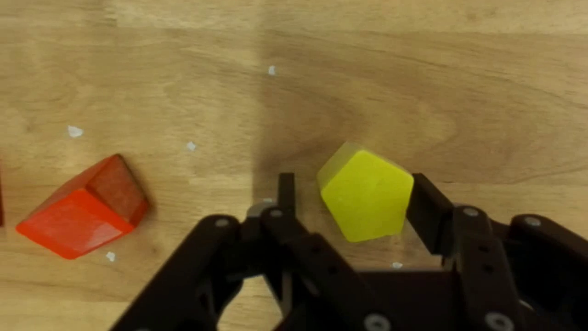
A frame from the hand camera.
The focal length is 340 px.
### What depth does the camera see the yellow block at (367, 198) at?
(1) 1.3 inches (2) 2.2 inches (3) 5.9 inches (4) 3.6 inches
3

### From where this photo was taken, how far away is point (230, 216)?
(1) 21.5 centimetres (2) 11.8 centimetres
2

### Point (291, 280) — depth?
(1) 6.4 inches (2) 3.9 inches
2

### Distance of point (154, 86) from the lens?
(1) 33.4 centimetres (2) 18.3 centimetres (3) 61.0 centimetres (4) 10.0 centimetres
2

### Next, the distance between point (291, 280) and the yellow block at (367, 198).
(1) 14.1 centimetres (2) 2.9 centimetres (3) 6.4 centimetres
3

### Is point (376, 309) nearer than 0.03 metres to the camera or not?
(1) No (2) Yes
1

